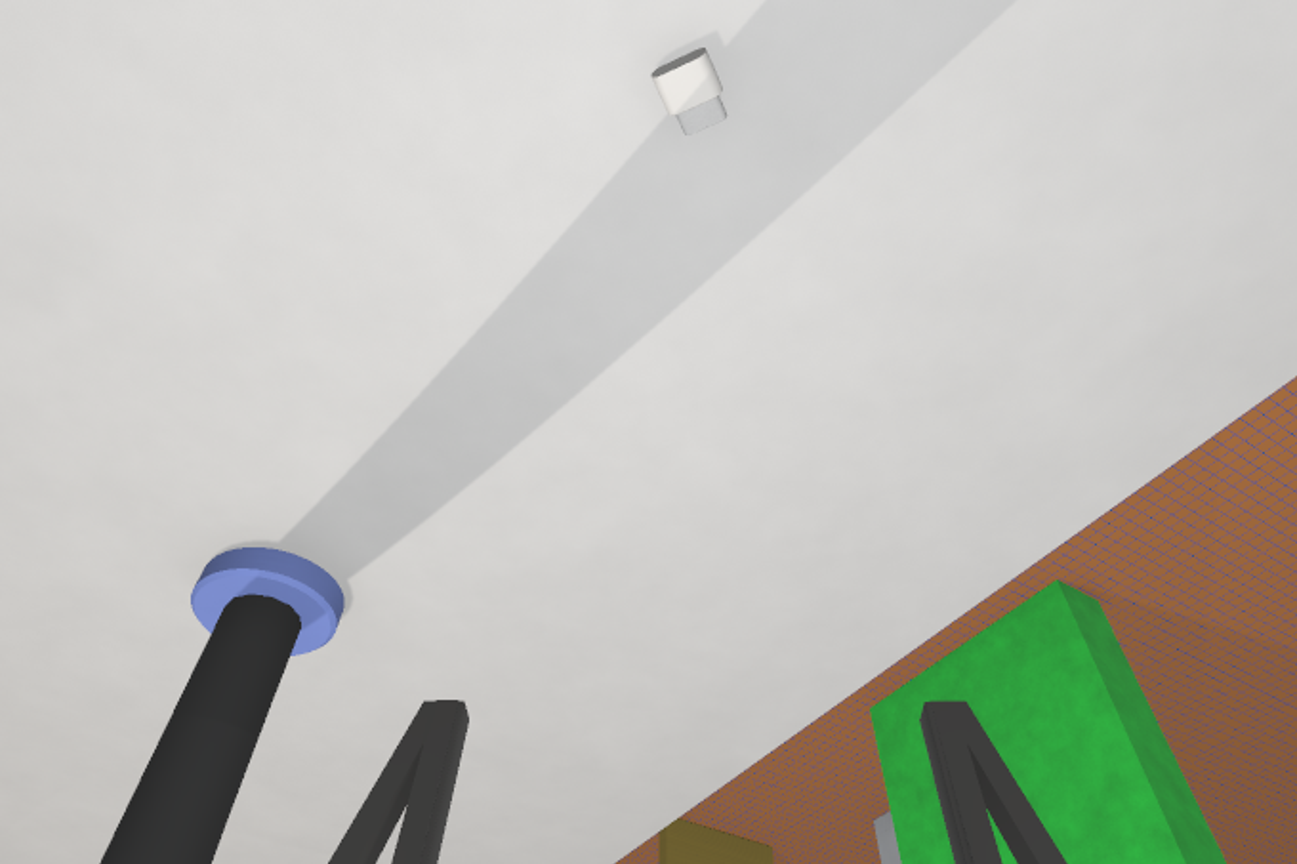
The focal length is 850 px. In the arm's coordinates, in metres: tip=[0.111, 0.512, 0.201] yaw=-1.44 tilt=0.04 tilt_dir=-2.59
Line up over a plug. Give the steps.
Plug: pixel (691, 90)
Where the gripper would land: (673, 46)
Gap right in the image ≈ 0.006 m
Gap up in the image ≈ -0.013 m
Image right, in the arm's axes = (cos(yaw), sin(yaw)) = (cos(-1.44), sin(-1.44)) = (0.130, -0.991)
Image up, in the arm's axes = (-sin(yaw), cos(yaw)) = (0.991, 0.130)
Move = gap right × image right + gap up × image up = 0.006 × (0.130, -0.991) + (-0.013) × (0.991, 0.130) = (-0.012, -0.008) m
New position = tip + move = (0.111, 0.512) + (-0.012, -0.008) = (0.099, 0.504) m
Length of the move = √((-0.012)² + (-0.008)²) = 0.014 m
Already lined up (within 0.02 m)? 0.014 < 0.02, so yes
